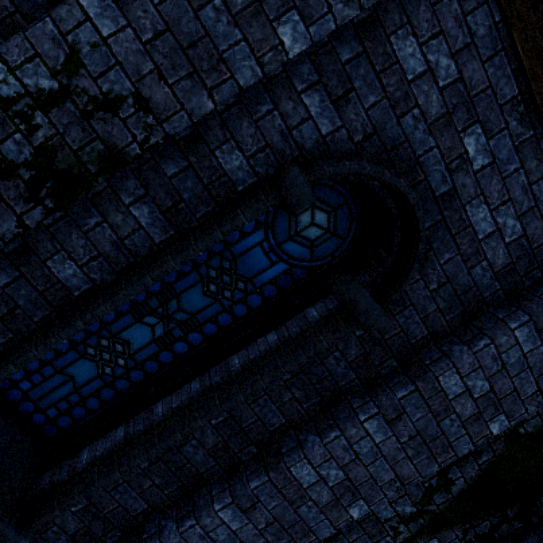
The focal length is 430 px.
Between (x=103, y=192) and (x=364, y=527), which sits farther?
(x=364, y=527)

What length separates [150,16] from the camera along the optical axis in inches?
92.8

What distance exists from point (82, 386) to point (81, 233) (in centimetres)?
172

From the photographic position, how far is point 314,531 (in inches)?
173

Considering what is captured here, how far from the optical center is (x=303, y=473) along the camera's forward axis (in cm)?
408

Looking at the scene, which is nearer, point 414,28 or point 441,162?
point 414,28

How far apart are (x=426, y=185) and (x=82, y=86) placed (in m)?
2.67

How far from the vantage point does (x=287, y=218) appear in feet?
12.7

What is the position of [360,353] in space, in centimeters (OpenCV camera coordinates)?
(77, 69, 406)

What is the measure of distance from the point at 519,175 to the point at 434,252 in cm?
92

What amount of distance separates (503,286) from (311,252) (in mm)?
1702

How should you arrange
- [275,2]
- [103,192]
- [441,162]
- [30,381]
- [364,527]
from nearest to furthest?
[275,2] → [103,192] → [441,162] → [30,381] → [364,527]

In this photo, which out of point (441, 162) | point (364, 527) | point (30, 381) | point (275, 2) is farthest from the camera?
point (364, 527)

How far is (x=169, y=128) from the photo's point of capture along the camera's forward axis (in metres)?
2.65

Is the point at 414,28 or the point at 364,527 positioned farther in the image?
the point at 364,527

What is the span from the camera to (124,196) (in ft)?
9.94

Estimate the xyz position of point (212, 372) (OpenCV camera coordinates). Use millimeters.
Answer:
(-538, 856, 3898)

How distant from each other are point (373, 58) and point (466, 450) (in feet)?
11.7

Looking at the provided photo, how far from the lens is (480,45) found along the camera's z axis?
3.18 m

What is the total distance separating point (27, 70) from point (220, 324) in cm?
266

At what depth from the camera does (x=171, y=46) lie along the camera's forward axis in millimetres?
2451

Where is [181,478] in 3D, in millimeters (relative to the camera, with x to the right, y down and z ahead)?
(-852, 1866, 4186)

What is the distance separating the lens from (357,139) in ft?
10.7
